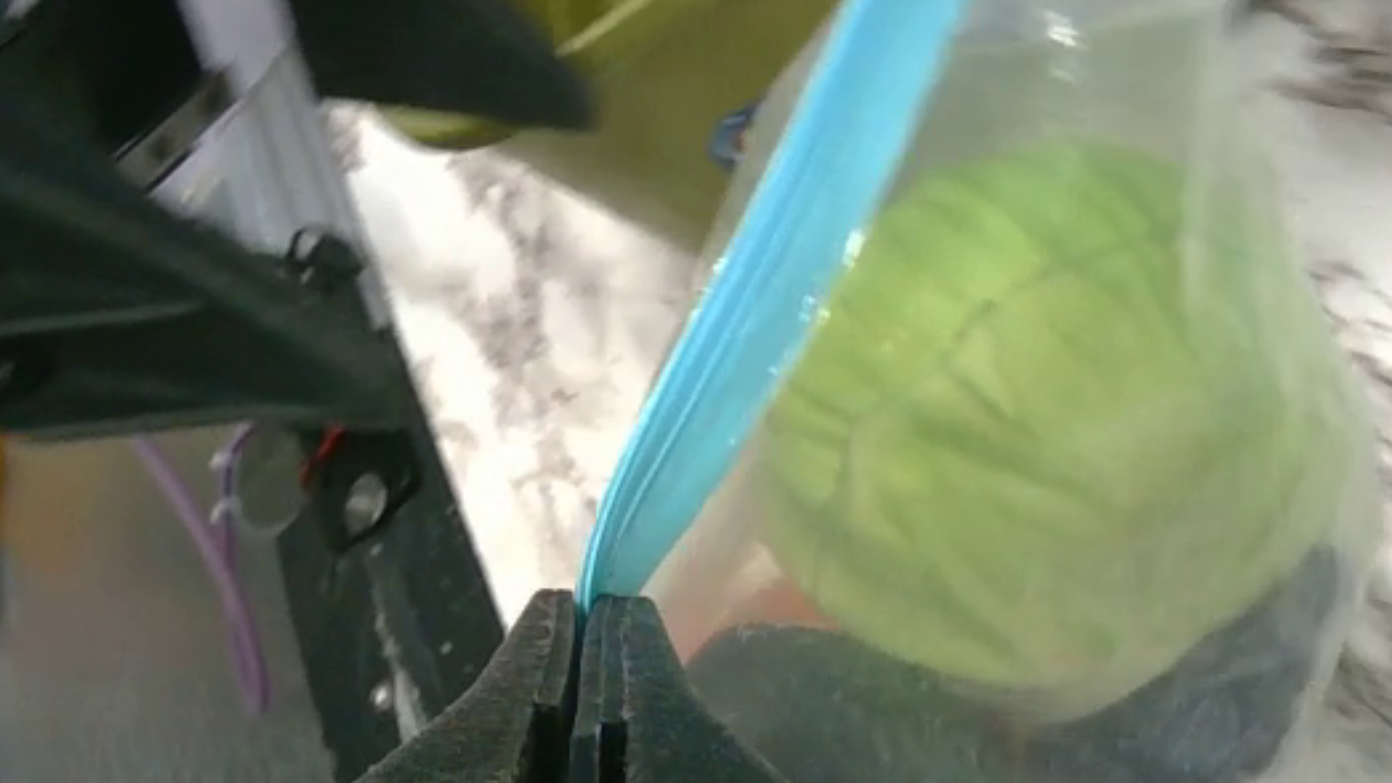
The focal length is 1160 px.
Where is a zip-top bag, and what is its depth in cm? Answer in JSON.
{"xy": [988, 512], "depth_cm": 17.9}
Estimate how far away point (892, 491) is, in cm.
17.7
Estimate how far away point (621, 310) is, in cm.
52.0
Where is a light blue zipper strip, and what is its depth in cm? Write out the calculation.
Pixel: (853, 121)
Edges: (756, 190), (849, 236)
Apparent size = √((849 − 756)² + (236 − 190)²) = 104 px
True size ≈ 1.3 cm
Distance from the camera = focal length × true size / apparent size = 1160 × 1.3 / 104 = 14.5 cm
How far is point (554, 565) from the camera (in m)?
0.506
